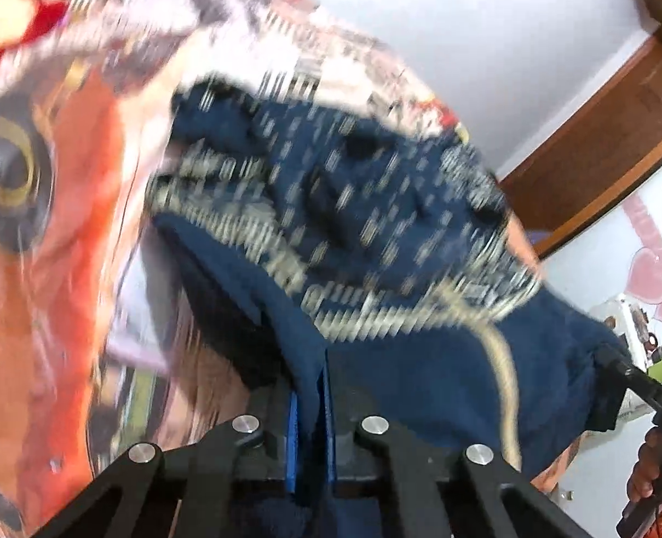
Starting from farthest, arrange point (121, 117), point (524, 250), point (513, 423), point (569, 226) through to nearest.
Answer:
point (569, 226), point (524, 250), point (121, 117), point (513, 423)

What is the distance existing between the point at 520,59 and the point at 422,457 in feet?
7.337

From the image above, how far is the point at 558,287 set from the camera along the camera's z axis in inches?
48.77

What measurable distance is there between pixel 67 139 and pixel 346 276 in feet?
0.887

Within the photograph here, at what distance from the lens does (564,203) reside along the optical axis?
176.5 centimetres

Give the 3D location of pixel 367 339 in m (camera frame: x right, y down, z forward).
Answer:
(0.022, 0.042, 0.197)

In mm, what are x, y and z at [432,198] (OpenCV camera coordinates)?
(113, -78, 356)

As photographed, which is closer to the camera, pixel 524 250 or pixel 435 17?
pixel 524 250

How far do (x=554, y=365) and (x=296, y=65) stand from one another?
1.592ft

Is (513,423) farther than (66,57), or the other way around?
(66,57)

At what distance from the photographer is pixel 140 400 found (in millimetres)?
189

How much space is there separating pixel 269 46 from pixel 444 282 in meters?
0.423

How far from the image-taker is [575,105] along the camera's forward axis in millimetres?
1695

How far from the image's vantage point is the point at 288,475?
0.065 m

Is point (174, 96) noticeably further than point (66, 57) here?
Yes

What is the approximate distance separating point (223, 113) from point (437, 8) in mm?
1598

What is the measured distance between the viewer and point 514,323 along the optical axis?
0.779 feet

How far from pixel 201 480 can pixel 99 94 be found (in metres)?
0.361

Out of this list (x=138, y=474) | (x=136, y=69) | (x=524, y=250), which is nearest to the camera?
(x=138, y=474)

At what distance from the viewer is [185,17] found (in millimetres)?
439

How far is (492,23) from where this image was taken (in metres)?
1.309

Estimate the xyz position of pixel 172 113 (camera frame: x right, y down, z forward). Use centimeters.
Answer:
(-19.0, -19.1, 34.5)

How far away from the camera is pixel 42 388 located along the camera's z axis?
0.158 m
